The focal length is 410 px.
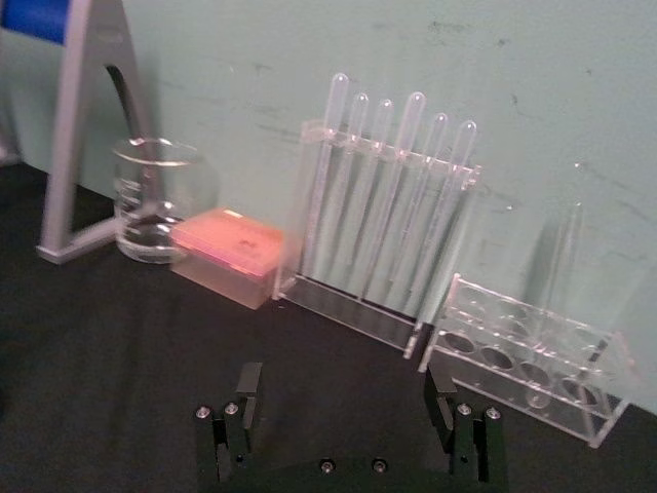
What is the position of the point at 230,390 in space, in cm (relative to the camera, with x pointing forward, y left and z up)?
(31.3, 7.4, -11.2)

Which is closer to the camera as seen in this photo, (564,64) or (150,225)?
(564,64)

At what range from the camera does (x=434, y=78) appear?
0.359m

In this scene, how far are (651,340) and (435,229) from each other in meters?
0.219

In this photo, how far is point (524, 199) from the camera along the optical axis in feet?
1.203

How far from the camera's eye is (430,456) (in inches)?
11.68

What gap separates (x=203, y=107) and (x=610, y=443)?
1.705ft

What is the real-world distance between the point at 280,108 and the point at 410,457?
34.7 centimetres

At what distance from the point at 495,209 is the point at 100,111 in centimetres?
49.9

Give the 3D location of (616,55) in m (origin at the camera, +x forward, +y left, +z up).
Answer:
(0.305, -0.221, 0.145)

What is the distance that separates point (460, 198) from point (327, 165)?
0.137 metres

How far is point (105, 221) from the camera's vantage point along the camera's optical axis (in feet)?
1.657

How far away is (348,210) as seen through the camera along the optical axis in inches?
17.08

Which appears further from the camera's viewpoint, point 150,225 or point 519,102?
point 150,225

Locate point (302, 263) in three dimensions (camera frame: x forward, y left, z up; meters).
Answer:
(0.472, 0.028, -0.020)

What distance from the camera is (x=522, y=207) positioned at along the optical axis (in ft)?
1.214

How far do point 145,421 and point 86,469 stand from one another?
0.139ft

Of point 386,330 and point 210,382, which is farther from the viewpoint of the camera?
point 386,330

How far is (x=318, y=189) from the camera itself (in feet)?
1.431

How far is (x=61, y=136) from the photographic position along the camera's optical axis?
381mm

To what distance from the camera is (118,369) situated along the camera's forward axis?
12.17 inches
